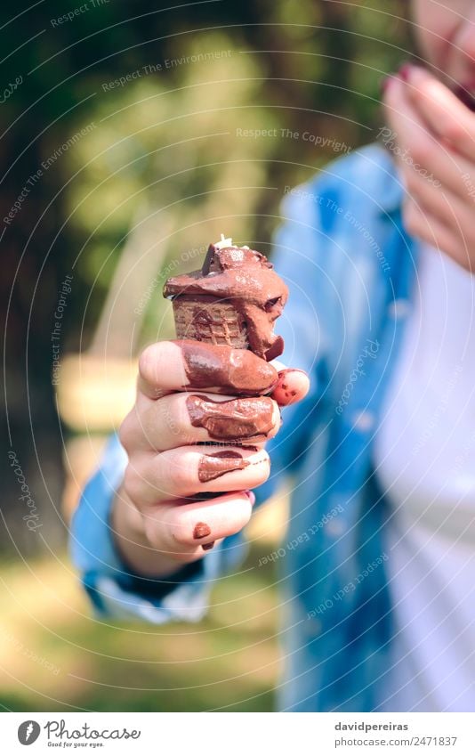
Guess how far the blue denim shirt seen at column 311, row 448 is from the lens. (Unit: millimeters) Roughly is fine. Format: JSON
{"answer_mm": 906}

